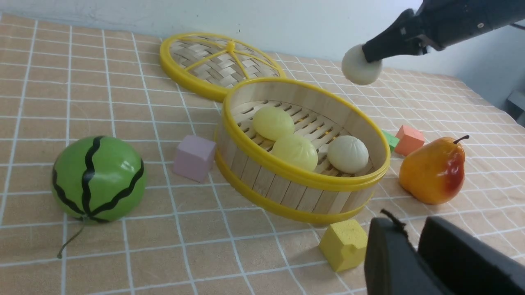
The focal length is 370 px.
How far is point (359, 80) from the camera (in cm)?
50.2
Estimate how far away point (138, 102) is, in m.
0.501
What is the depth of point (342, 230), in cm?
37.2
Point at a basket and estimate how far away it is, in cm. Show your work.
Pixel: (321, 196)
Endpoints: (222, 113), (374, 189)
Size in the image = √((374 − 222)² + (189 − 113)²) = 170 px
Physical size ≈ 19.3 cm
Depth = focal length × physical size ÷ size in the image = 370 × 19.3 ÷ 170 = 42.0 cm
